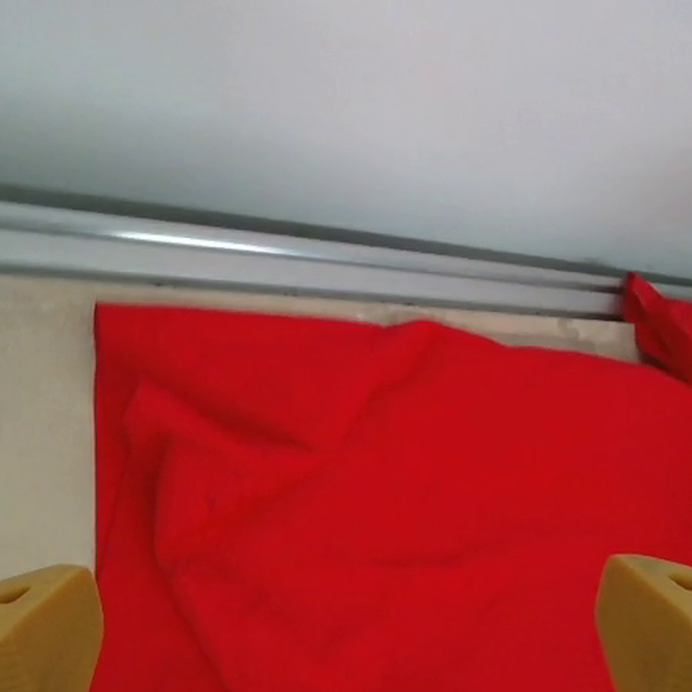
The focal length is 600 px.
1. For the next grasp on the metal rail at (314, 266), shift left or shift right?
left
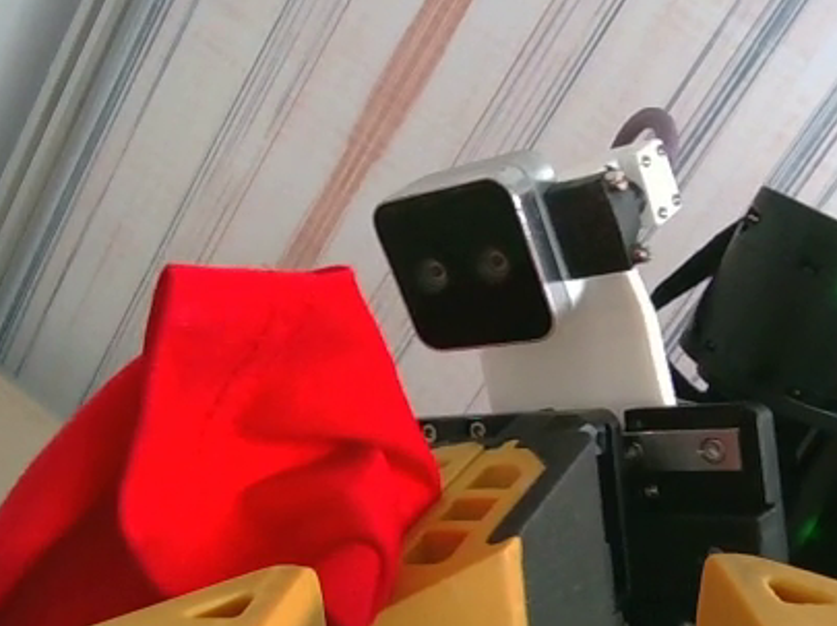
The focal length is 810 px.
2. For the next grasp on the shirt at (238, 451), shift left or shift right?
left
